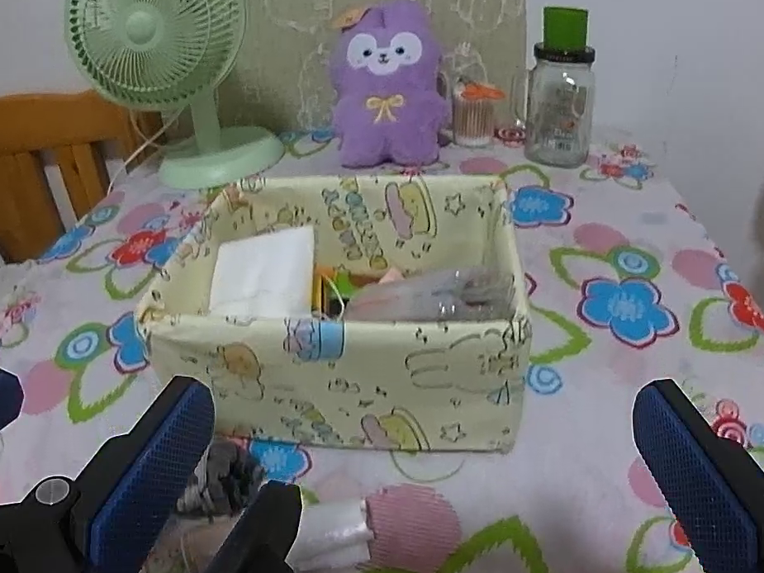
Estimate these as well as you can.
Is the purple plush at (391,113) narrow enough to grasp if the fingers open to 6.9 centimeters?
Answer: No
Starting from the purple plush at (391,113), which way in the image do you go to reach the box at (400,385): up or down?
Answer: down
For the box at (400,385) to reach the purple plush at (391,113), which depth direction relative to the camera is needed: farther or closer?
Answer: farther
